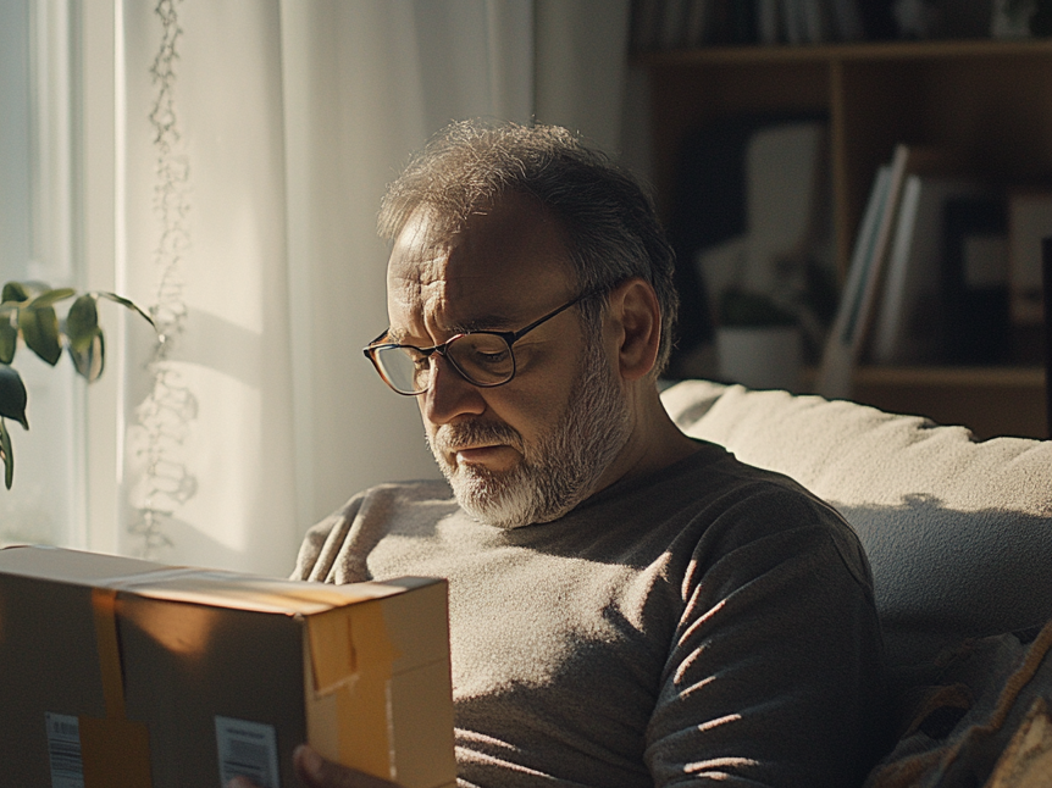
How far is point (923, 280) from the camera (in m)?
2.473
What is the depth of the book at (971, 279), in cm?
247.7
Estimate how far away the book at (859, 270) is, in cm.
250.8
